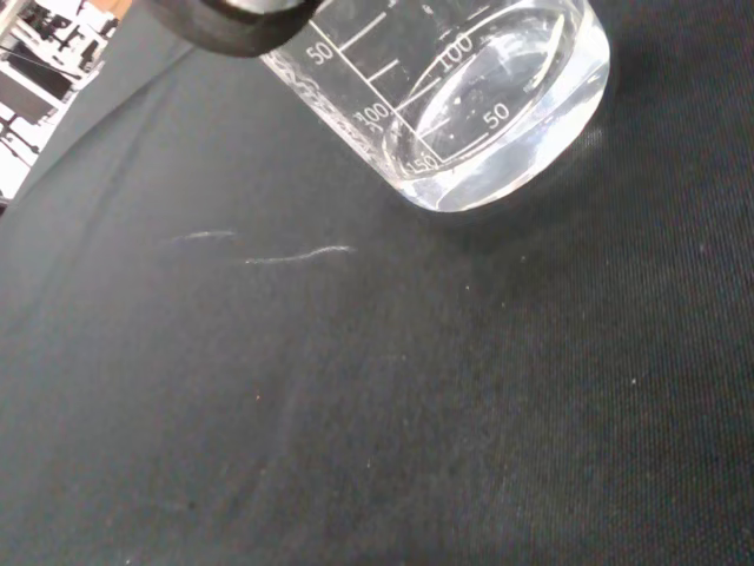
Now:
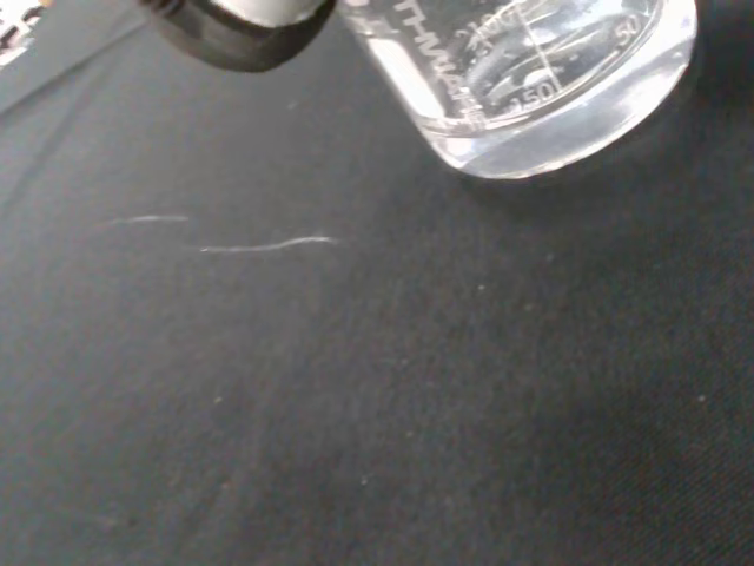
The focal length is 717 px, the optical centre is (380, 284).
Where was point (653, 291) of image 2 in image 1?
[603, 286]
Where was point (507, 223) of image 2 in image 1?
[490, 226]
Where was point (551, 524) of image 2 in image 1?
[510, 494]
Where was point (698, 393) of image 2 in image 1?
[631, 376]
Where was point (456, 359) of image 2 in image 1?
[444, 353]
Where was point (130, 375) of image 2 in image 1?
[189, 378]
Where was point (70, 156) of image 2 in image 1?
[139, 177]
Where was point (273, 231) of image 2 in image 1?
[303, 242]
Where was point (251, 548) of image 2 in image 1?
[281, 524]
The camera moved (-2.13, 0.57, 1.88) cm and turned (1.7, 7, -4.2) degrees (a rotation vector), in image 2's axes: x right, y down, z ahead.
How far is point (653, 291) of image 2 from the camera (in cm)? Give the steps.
Same point in image 1: (603, 286)
Lens distortion: small
Without the rotation = (603, 286) rotated by (-1.7, -7, 4.2) degrees = (509, 320)
Shift in x = 509 - 653 = -144 px
Pixels from centre = 509 - 380 = 129 px
Depth = (focal length * move right - pixels from centre * move ahead) / shift = (717 * (-2.13) - 129 * 1.88) / (-144) = (-1527.21 - 242.52) / (-144) = -1769.73 / (-144) = 12.3 cm
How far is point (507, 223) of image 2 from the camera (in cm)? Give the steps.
Same point in image 1: (490, 226)
Lens distortion: small
Without the rotation = (490, 226) rotated by (-1.7, -7, 4.2) degrees = (405, 253)
Shift in x = 405 - 507 = -102 px
Pixels from centre = 405 - 380 = 25 px
Depth = (focal length * move right - pixels from centre * move ahead) / shift = (717 * (-2.13) - 25 * 1.88) / (-102) = (-1527.21 - 47) / (-102) = -1574.21 / (-102) = 15.4 cm
